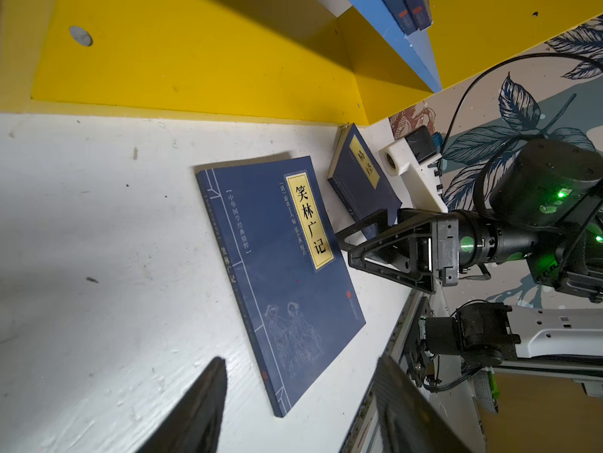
Query: need distance the surface at <489, 133> to the surface at <300, 325>
Use mm.
Result: About 677 mm
Query: Check whether the surface at <526, 348> lies at a greater depth than the surface at <117, 386>.
Result: Yes
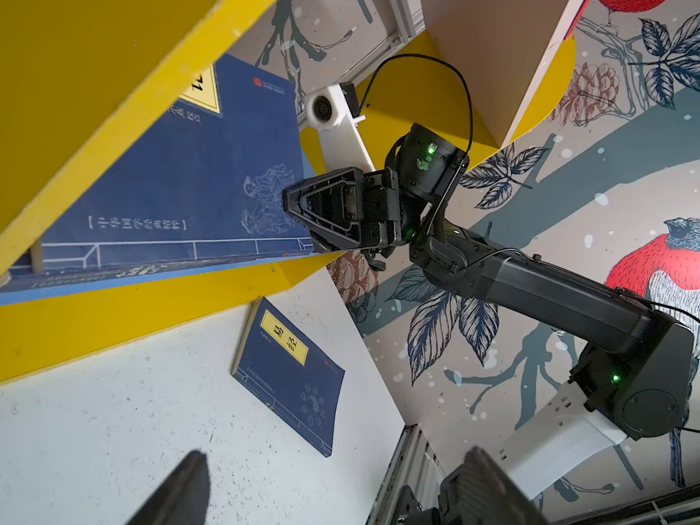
Query: need distance the surface at <425, 503> to the surface at <518, 359>
Use mm.
Result: About 322 mm
Query: Check whether the surface at <425, 503> lies at a greater depth than the surface at <346, 315>.
Result: No
